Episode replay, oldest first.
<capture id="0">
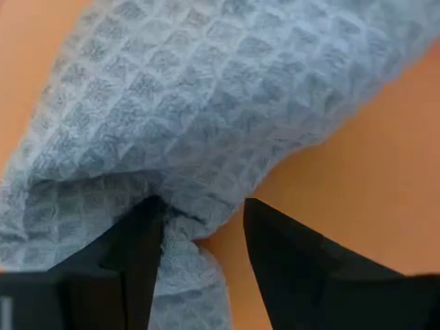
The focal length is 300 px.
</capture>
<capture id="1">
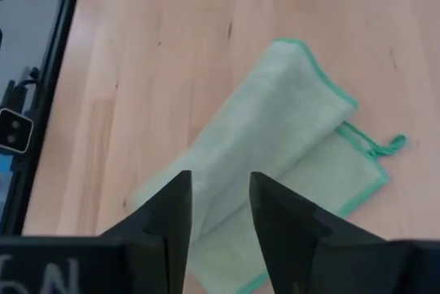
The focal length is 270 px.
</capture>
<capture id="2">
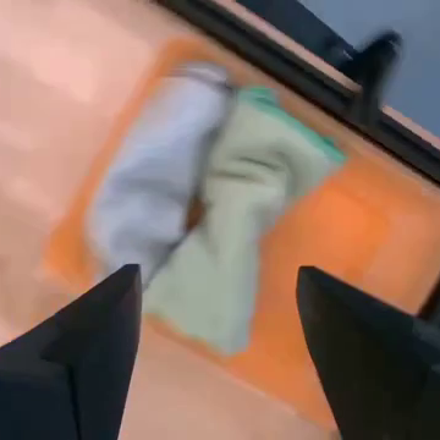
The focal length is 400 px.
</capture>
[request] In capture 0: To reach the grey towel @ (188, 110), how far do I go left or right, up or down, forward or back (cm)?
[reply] Left 0.9cm, up 4.3cm, back 2.3cm
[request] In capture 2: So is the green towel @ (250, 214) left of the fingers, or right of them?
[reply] Right
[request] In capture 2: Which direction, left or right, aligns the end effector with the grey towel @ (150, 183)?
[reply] Left
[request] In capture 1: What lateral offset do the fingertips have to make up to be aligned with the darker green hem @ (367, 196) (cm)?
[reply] Right 13.9cm
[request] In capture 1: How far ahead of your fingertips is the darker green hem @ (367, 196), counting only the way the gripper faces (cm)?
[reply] Around 10.4cm
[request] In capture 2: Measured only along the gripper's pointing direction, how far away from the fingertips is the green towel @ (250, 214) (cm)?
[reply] Around 15.1cm
